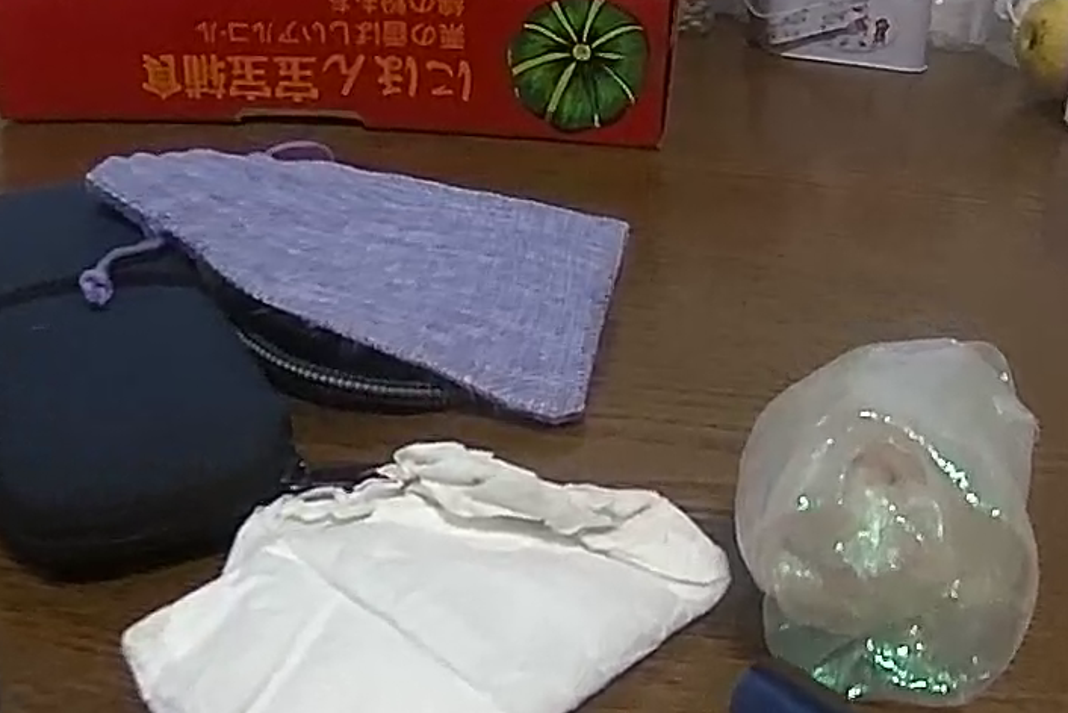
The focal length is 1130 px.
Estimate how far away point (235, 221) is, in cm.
30.5
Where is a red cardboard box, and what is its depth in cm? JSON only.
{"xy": [404, 21], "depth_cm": 46.0}
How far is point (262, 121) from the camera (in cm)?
50.6
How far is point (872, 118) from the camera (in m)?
0.511
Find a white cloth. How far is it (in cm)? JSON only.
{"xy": [395, 630], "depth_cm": 20.4}
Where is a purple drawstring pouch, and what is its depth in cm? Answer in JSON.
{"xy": [480, 288], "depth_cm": 30.5}
